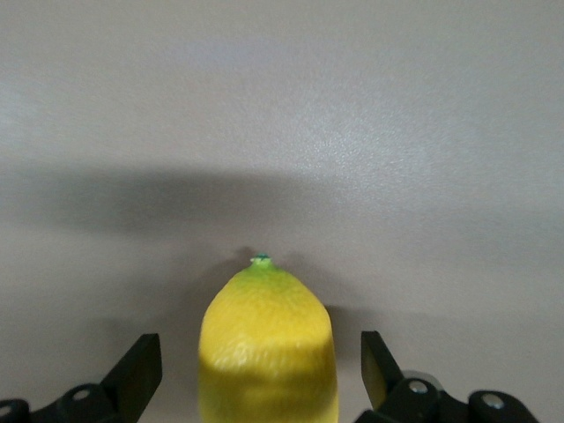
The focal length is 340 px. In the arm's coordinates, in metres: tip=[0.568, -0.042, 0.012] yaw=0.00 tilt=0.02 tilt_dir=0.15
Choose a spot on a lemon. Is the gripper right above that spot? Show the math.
Lemon: pixel (267, 344)
Going straight down, the gripper lands at: (261, 337)
Gap right in the picture ≈ 0.004 m
Gap up in the picture ≈ 0.017 m (measured parallel to the ground, though from here the point appears below the landing spot)
Picture right, in the arm's axes = (cos(yaw), sin(yaw)) = (cos(0.00), sin(0.00)) = (1.000, 0.000)
Picture up, in the arm's axes = (-sin(yaw), cos(yaw)) = (0.000, 1.000)
Move = gap right * picture right + gap up * picture up = 0.004 * (1.000, 0.000) + 0.017 * (0.000, 1.000) = (0.004, 0.017) m
Goal = tip + move = (0.568, -0.042) + (0.004, 0.017) = (0.572, -0.025) m
Length of the move = sqrt(0.004^2 + 0.017^2) = 0.017 m
Lined up (within 0.02 m)? 0.017 < 0.02, so yes
